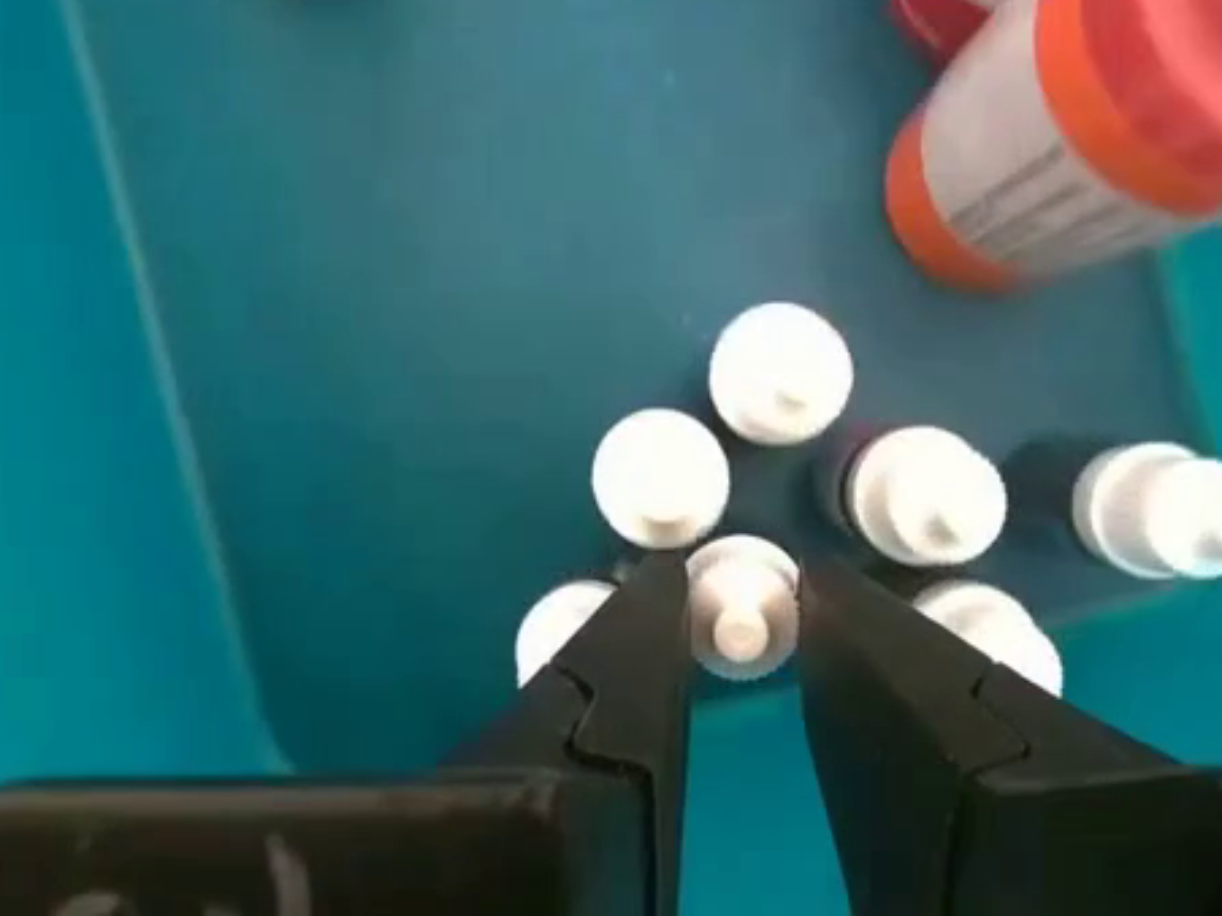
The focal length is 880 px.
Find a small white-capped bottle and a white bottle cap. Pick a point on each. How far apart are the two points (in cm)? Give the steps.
Small white-capped bottle: pixel (741, 567), depth ≈ 10.5 cm
White bottle cap: pixel (1174, 513), depth ≈ 10.5 cm
Gap in the image plane ≈ 5.3 cm
Depth gap = 10.5 - 10.5 = 0.0 cm
Total distance = √(gap in the image plane² + depth gap²) = √(5.3² + 0.0²) = 5.3 cm
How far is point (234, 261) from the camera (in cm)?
14.9
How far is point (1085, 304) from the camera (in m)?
0.148
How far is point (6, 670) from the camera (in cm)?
10.4
